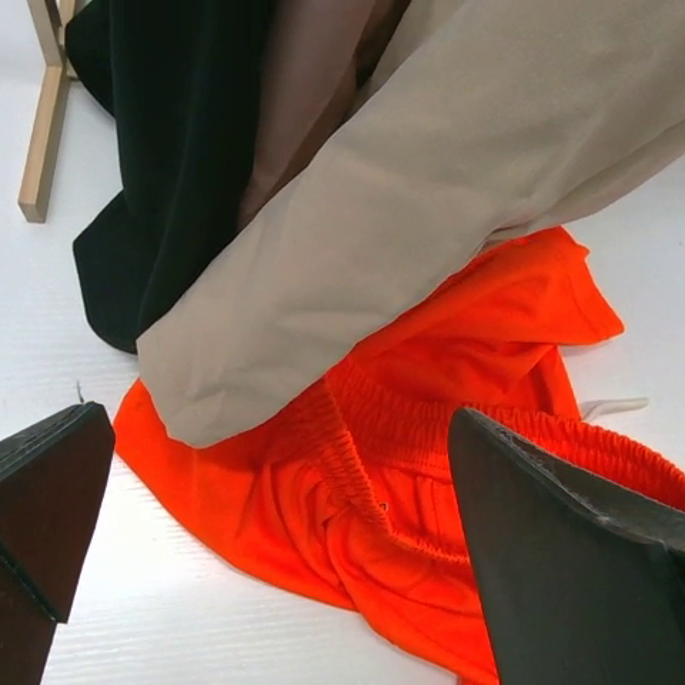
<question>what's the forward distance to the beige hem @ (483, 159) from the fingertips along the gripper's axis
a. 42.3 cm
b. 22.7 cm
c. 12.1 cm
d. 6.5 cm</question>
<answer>d.</answer>
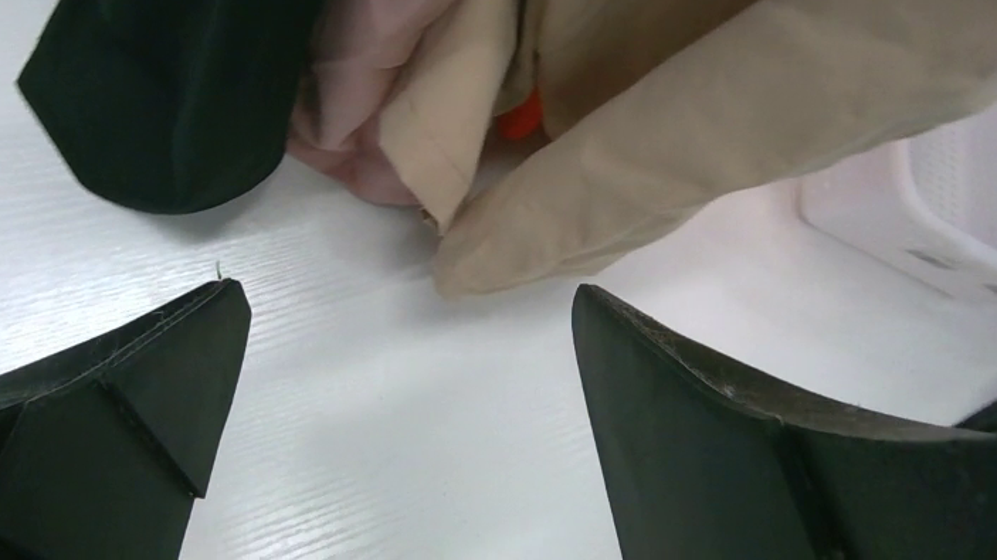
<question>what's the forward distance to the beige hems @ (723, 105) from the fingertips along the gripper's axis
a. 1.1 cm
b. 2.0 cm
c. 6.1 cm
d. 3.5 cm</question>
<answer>c.</answer>
